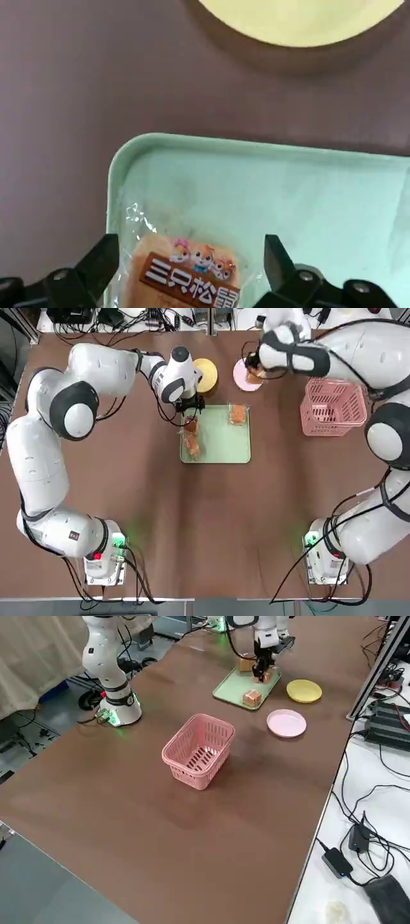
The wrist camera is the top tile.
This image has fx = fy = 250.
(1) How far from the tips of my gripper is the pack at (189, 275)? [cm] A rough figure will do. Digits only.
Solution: 2
